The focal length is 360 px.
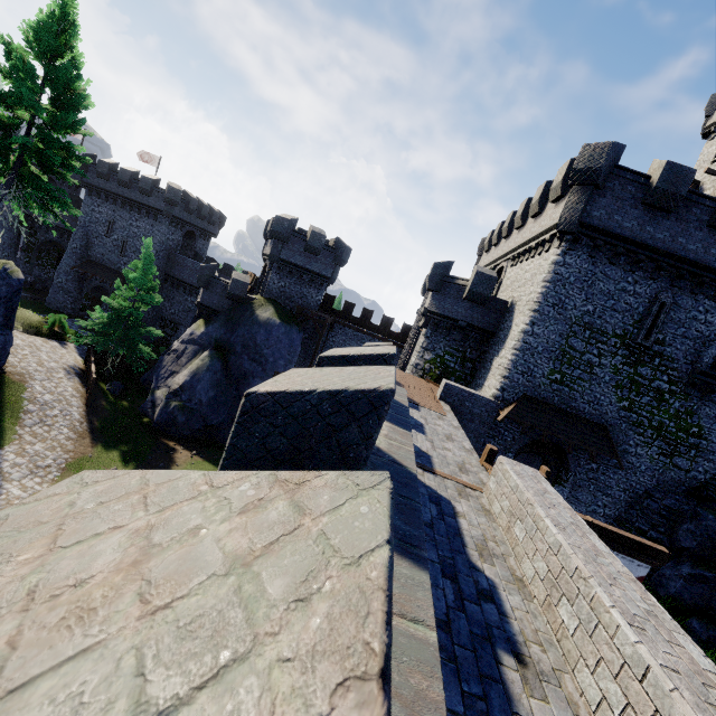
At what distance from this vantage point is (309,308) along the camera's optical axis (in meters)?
32.3

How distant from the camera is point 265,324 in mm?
28391

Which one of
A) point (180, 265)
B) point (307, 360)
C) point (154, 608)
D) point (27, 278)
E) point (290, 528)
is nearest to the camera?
point (154, 608)

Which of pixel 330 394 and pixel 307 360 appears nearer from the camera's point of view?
pixel 330 394

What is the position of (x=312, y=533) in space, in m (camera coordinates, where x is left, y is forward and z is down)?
(0.12, 0.98, 0.48)

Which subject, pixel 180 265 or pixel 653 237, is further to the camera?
pixel 180 265

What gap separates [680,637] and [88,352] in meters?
32.9

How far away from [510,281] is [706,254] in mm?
9319

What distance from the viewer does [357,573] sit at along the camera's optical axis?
82cm

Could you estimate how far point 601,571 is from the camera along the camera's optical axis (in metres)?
4.84

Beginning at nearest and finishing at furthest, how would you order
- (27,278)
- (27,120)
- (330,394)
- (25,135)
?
(330,394)
(25,135)
(27,120)
(27,278)

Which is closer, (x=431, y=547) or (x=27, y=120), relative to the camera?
(x=431, y=547)

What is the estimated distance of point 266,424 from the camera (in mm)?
3168

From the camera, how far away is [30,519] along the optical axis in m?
1.12

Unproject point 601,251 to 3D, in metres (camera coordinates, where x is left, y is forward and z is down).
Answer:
(-11.63, 17.11, -5.11)

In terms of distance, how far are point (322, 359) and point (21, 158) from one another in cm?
2019

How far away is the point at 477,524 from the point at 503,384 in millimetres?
12607

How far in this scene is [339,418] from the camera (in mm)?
3090

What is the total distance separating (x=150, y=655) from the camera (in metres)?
0.64

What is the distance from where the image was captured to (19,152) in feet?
51.3

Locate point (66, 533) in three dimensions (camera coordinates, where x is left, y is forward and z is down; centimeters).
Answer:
(85, 104, 51)

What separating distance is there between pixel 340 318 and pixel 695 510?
27396 mm

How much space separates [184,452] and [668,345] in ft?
91.3
